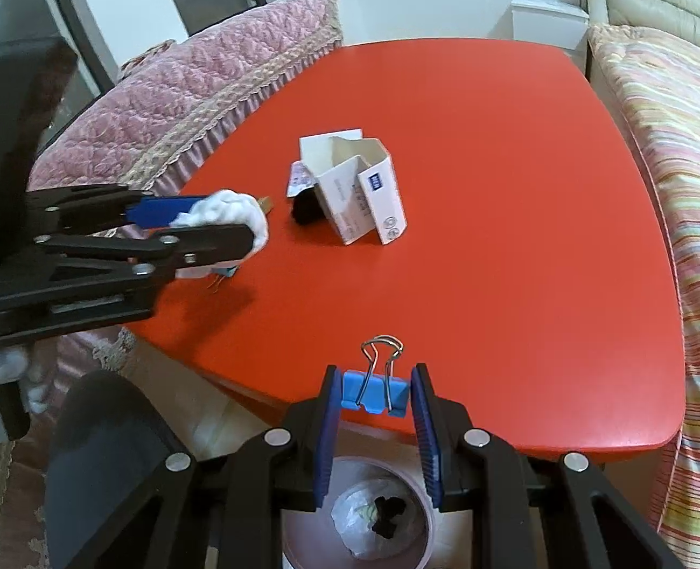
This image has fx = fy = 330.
Input: Estimate the distance between the camera and the pink trash bin at <357, 527>. Give it in cm.
Output: About 48.6 centimeters.
Input: Which is closest to the camera between the spot at <394, 526> and the spot at <604, 452>?
Output: The spot at <604, 452>.
Input: The spot at <279, 87> is how far from the camera? Give it in cm.
Output: About 55.1 centimeters.
